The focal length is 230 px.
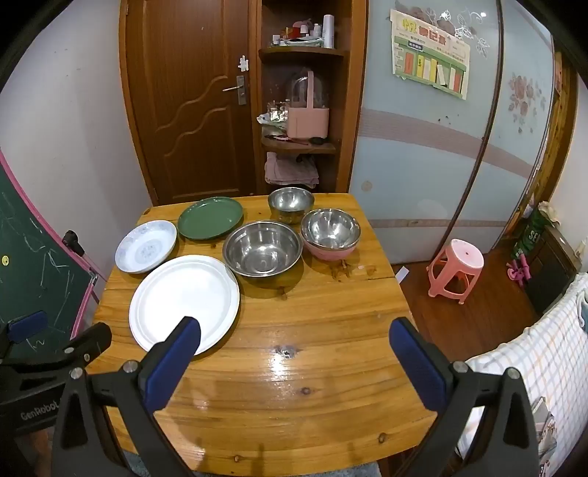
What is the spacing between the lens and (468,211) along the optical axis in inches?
42.50

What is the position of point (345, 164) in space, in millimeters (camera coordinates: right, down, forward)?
(198, -346, 821)

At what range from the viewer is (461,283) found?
4.004ft

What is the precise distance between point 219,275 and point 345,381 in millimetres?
297

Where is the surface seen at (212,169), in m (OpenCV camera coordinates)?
(-0.575, -0.586, 1.422)

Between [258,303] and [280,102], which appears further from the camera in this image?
[280,102]

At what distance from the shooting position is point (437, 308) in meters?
1.123

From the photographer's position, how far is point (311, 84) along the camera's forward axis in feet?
2.347

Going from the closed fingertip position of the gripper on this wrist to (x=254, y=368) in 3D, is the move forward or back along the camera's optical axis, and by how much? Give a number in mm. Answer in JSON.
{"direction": "forward", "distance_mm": 178}

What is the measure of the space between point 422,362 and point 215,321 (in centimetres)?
34.7

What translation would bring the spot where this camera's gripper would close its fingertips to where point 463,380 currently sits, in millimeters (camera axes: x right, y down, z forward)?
(61, 10, -75)

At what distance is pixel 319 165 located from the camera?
3.672 feet

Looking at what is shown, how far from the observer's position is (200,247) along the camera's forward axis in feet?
1.604

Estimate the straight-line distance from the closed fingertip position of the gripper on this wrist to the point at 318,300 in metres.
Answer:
0.278

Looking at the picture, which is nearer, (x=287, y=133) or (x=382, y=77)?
(x=382, y=77)

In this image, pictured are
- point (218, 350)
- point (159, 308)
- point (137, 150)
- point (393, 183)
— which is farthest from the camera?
point (137, 150)

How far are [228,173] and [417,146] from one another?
1.211 meters

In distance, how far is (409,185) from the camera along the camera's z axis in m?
0.935

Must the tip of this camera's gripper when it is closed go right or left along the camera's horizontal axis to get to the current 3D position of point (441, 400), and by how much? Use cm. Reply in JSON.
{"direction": "right", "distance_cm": 5.3}

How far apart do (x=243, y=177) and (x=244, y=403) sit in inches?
58.13

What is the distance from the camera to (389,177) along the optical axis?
897 millimetres

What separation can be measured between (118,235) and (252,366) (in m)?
1.298

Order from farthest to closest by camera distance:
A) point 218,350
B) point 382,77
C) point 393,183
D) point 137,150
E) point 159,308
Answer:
1. point 137,150
2. point 393,183
3. point 382,77
4. point 159,308
5. point 218,350

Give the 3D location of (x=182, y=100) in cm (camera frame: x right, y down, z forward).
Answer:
(-70.2, -95.0, 103.0)

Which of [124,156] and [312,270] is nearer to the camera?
[312,270]

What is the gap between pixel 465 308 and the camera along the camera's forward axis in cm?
110.7

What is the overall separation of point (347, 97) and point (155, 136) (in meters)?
1.271
